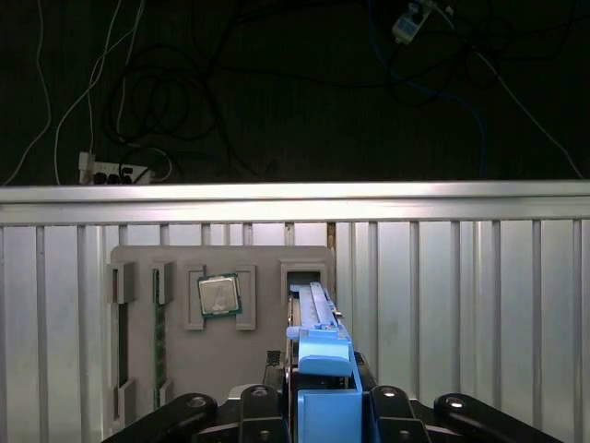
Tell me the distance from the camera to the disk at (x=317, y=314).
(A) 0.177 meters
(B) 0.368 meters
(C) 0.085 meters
(A)
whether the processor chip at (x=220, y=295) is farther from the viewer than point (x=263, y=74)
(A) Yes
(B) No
(B)
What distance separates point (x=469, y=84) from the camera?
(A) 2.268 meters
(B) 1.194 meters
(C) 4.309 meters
(B)
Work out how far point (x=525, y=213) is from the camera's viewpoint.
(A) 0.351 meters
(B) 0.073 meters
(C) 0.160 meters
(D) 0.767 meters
(A)
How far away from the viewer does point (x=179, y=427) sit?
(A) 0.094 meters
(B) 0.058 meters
(A)
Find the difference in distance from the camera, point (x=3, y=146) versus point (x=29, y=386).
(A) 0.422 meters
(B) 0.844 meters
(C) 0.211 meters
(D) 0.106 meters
(B)
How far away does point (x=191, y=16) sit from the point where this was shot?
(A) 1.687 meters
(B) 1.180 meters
(B)
